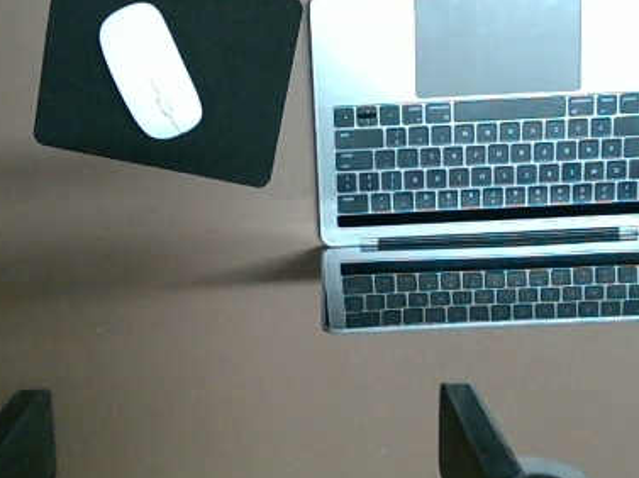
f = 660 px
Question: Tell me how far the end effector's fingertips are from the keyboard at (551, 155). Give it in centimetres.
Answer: 44.5 centimetres

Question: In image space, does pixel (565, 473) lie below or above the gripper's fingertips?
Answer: below

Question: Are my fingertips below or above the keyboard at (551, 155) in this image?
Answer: below

